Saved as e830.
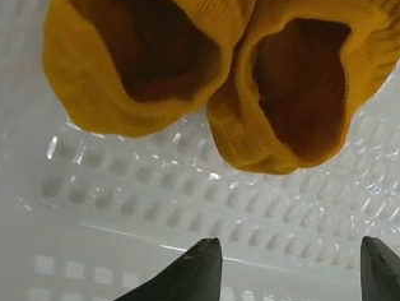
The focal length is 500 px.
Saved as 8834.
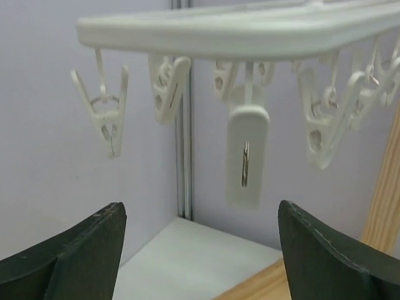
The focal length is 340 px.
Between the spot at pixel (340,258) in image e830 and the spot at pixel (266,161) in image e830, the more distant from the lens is the spot at pixel (340,258) in image e830.
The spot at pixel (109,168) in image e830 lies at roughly 19cm from the camera.
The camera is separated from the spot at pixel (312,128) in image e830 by 16cm.
